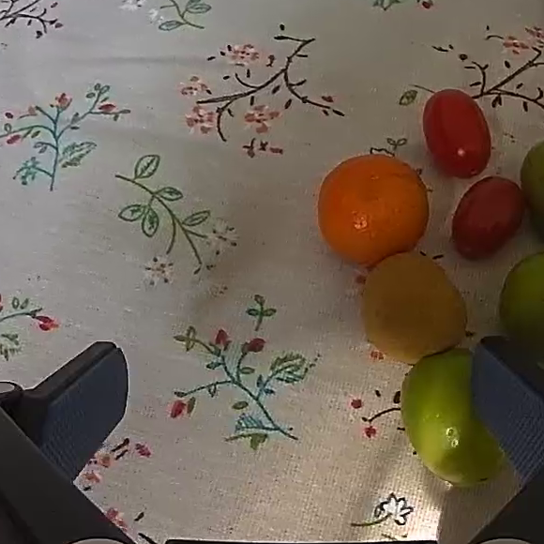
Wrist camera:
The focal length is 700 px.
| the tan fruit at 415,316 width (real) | 2.6 cm |
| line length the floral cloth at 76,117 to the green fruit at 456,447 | 16.8 cm |
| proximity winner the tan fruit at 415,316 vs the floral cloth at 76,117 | the tan fruit |
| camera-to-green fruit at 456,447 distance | 15.7 cm |
